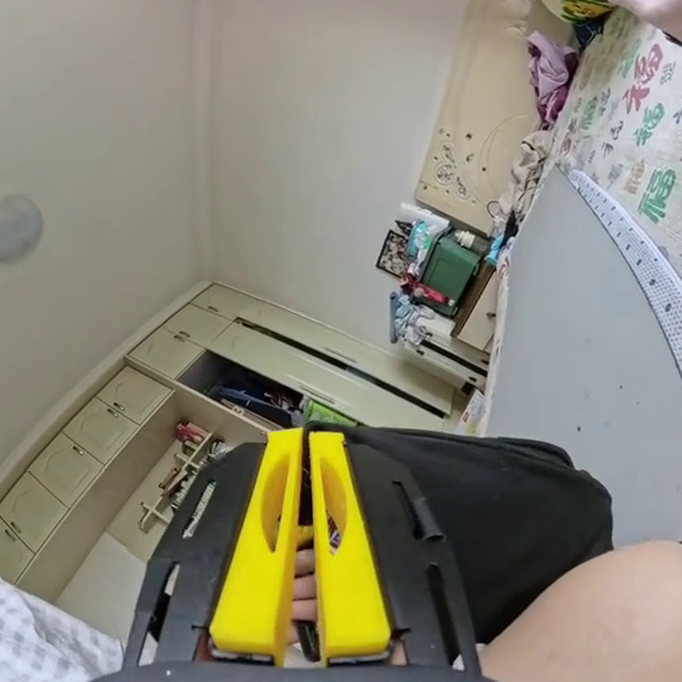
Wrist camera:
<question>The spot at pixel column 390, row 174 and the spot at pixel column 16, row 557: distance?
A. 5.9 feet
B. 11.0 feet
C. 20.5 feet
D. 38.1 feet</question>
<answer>B. 11.0 feet</answer>
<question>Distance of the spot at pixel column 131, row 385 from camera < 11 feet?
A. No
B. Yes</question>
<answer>B. Yes</answer>
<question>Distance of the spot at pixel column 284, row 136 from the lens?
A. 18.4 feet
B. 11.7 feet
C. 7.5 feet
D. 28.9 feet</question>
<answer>C. 7.5 feet</answer>
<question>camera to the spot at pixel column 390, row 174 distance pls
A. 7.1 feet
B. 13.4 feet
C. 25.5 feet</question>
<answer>A. 7.1 feet</answer>
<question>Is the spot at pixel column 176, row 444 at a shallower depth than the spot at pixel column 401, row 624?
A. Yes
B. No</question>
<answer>B. No</answer>
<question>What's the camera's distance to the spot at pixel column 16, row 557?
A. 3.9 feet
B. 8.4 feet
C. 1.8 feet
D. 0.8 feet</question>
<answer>A. 3.9 feet</answer>
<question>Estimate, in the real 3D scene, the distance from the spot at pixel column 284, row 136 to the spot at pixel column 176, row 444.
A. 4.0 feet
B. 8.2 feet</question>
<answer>B. 8.2 feet</answer>
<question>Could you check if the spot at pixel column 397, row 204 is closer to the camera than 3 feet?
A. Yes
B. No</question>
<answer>B. No</answer>
